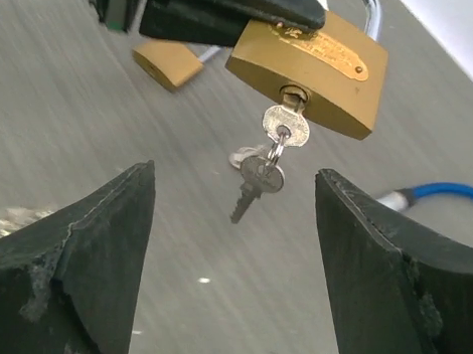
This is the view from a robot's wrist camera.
left or right: which way does the brass padlock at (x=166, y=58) go to reach the thin key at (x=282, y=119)?
[a] right [b] left
a
Compared with the brass padlock, is the thin key closer to the camera or farther from it?
[a] farther [b] closer
b
Where is the brass padlock vertically in the frame compared to the thin key, up or down?
[a] down [b] up
b
